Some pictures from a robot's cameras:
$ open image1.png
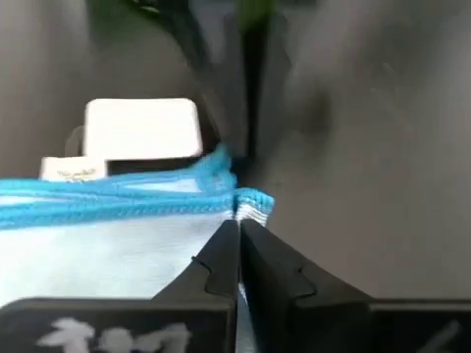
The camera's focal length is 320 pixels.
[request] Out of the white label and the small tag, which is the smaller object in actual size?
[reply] The small tag.
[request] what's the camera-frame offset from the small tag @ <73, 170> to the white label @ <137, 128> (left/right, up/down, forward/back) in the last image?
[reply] Right: 0.024m, then up: 0.020m, then forward: 0.017m.
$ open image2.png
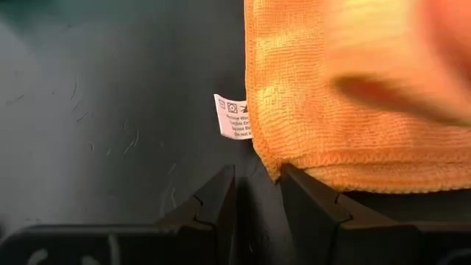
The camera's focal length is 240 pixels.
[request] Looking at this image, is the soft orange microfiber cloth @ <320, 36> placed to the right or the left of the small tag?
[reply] Right.
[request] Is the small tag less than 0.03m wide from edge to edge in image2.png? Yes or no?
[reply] Yes.
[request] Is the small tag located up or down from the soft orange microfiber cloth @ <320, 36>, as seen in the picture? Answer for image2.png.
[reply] Down.
